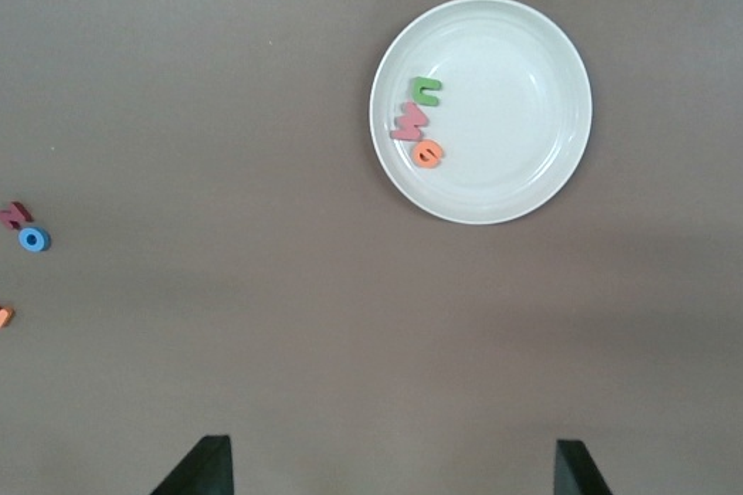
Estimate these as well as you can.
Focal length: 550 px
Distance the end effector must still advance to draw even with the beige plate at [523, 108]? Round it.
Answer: Approximately 14 inches
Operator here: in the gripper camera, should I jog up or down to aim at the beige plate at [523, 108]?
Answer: Up
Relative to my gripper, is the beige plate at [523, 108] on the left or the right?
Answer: Right
